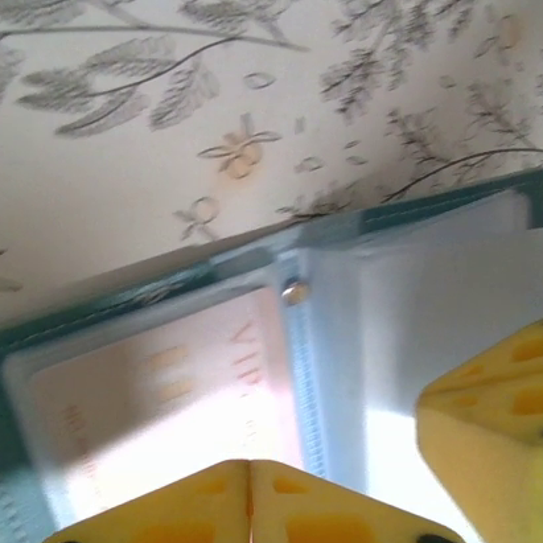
Relative to my gripper, is the small metal rivet at (295, 292) on the left or the right?
(A) left
(B) right
=> (B)
Relative to my gripper, is the card holder at (312, 266) on the left or the right?
(A) right
(B) left
=> (A)
Give the up/down error between the gripper's forward axis and the small metal rivet at (295, 292), measured in the wrist camera view. [centimetres] Round it.
=> Up by 2 cm.
In the gripper's own coordinates, how far up or down is the card holder at (312, 266) from its approach axis?
(A) up by 2 cm
(B) down by 2 cm
=> (A)
Determine if the end effector, advanced 7.6 cm along its pointing direction, would still be short of the small metal rivet at (295, 292).
(A) Yes
(B) No
=> (B)
